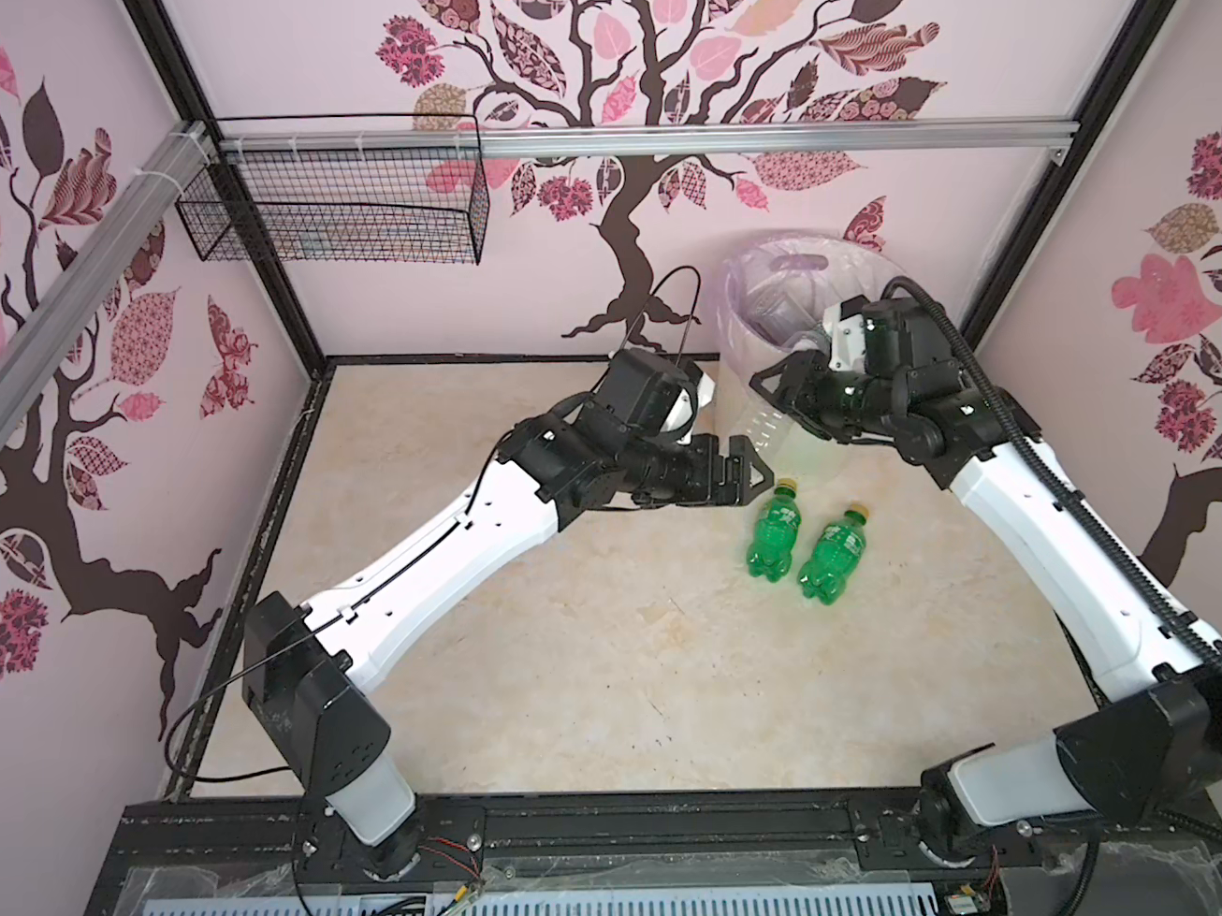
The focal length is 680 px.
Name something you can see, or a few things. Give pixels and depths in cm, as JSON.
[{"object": "black wire mesh basket", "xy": [394, 178], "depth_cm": 95.0}, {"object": "white slotted cable duct", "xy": [600, 913], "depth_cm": 71.1}, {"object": "black aluminium base rail", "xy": [1194, 850], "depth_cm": 74.1}]
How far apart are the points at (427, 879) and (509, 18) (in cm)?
99.8
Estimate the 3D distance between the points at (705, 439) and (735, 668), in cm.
39.5
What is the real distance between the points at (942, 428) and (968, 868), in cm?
53.0
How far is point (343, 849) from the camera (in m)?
0.738
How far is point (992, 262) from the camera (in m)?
1.138
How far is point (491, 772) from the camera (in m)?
0.805
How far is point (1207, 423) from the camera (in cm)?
76.9
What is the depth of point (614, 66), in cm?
88.8
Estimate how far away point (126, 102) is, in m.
0.807
